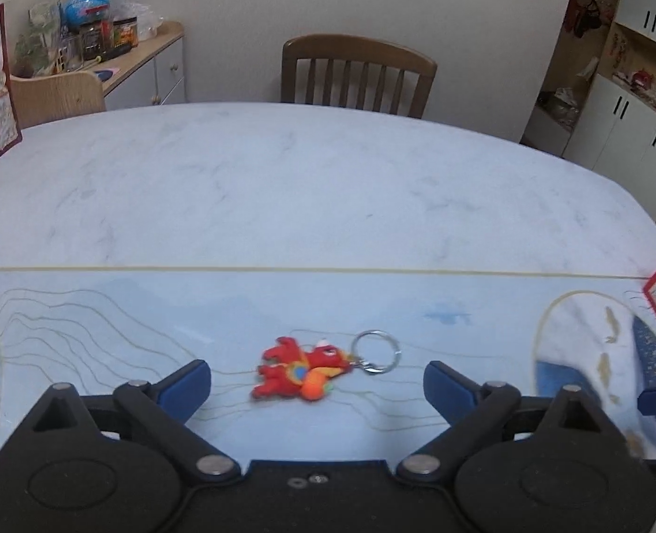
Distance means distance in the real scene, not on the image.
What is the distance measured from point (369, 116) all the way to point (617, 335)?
41.0 cm

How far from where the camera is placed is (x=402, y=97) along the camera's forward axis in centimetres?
100.1

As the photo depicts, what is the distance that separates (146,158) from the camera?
12.71 inches

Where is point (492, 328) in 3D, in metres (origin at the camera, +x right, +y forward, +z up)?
(0.118, 0.229, -0.043)

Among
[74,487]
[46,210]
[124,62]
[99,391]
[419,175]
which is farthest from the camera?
[124,62]

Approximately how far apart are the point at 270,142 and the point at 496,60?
1097 millimetres

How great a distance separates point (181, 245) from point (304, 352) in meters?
0.128

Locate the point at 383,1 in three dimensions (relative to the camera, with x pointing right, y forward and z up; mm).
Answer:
(173, 833, 810)

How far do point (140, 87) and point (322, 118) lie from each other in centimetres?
43.0

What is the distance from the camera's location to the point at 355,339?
20.9 cm

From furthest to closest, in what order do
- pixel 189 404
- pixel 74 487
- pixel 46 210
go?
1. pixel 46 210
2. pixel 189 404
3. pixel 74 487

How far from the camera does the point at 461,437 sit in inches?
2.69

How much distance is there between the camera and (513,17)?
85.8 cm

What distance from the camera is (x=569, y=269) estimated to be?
29.5 centimetres

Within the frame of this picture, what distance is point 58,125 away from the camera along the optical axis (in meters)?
0.376

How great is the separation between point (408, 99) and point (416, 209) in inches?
33.57

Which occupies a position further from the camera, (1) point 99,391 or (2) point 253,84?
(2) point 253,84

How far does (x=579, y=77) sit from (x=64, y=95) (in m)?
3.032

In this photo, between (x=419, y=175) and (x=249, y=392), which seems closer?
(x=249, y=392)

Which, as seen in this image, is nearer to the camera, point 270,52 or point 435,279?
point 435,279

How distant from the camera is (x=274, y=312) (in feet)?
0.705

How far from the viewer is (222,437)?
156 mm

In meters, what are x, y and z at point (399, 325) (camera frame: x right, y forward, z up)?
(0.046, 0.221, -0.038)
